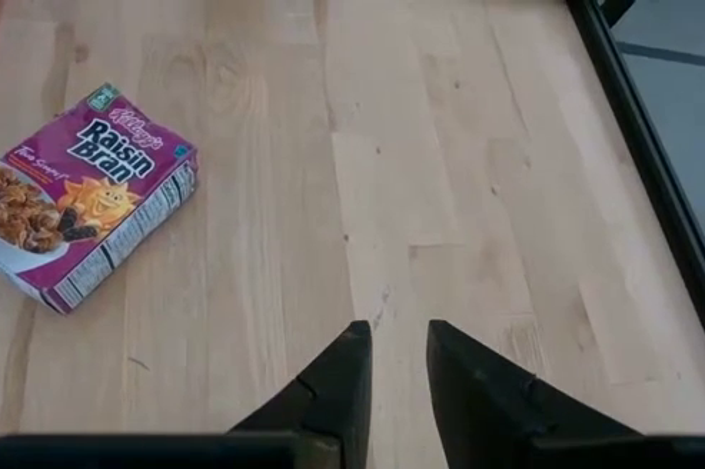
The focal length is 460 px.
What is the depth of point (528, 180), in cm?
39.5
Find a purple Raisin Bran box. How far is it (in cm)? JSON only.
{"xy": [53, 213], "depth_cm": 23.9}
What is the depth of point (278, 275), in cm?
30.2
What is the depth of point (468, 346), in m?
0.089
